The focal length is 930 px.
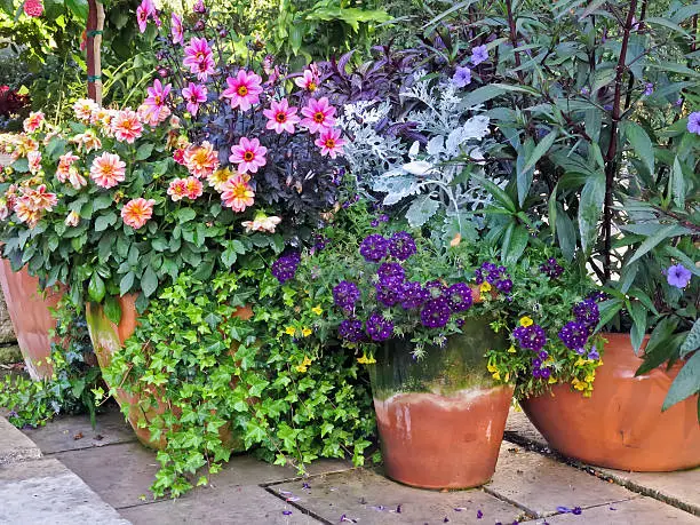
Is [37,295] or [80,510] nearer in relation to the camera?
[80,510]

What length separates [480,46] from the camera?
3033 millimetres

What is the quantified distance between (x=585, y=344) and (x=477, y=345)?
1.04ft

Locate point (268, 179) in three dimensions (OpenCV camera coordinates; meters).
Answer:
(-0.25, -0.25, 2.81)

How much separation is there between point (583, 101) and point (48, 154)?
180cm

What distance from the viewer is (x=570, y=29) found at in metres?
2.92

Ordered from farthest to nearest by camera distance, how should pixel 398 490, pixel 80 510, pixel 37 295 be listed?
pixel 37 295, pixel 398 490, pixel 80 510

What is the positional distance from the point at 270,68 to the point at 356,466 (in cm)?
137

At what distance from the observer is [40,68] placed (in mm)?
4820

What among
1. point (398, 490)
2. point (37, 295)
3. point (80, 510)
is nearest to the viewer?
point (80, 510)

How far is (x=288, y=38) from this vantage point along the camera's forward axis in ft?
15.0

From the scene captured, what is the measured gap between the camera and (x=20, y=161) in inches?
130

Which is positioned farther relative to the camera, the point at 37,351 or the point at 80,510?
the point at 37,351

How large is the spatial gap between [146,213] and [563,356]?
1.34 m

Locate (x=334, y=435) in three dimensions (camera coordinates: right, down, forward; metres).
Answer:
(-0.05, 0.55, 2.97)

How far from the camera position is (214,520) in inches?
102

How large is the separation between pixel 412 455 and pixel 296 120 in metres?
1.07

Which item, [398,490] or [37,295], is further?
[37,295]

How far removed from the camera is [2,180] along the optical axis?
3492mm

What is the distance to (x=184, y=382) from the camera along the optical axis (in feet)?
9.53

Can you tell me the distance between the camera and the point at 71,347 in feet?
11.3

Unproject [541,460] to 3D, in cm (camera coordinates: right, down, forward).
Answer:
(64, 66, 310)

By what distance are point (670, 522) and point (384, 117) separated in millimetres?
1582
